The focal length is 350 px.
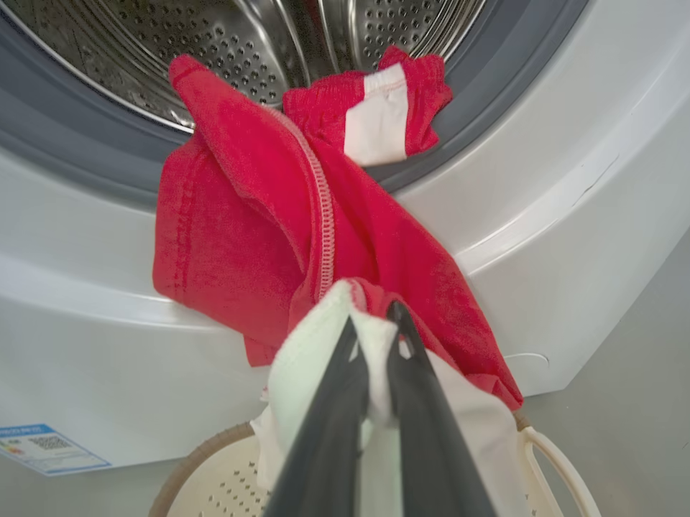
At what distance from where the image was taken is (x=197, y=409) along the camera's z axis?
0.30 meters

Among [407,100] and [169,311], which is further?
[169,311]

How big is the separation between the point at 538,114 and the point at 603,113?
0.126ft

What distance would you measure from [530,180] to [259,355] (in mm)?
203

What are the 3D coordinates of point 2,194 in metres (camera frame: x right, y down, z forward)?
(-0.164, -0.031, 0.180)

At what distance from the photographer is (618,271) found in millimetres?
243

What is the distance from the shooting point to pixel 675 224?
216 mm

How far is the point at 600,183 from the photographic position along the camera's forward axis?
0.19m

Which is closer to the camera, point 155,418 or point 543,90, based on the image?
point 543,90

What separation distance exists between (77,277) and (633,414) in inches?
21.02

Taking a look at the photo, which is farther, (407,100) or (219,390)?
(219,390)

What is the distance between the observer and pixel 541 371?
337 mm

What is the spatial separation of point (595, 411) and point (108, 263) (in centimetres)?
48.3

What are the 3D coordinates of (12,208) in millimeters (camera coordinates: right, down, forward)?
(-163, -25, 185)

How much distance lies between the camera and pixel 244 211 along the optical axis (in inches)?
7.53

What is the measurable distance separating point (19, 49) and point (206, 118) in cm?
10.1

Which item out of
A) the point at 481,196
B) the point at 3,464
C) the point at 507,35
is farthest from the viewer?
the point at 3,464

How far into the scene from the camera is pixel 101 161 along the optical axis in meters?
0.18

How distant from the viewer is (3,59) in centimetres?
16.7

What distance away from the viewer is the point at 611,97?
0.550 feet

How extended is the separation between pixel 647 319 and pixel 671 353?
55 millimetres

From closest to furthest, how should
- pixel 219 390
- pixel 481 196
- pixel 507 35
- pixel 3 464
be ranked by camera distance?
1. pixel 507 35
2. pixel 481 196
3. pixel 219 390
4. pixel 3 464

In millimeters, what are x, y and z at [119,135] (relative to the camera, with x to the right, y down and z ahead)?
(-120, -66, 199)
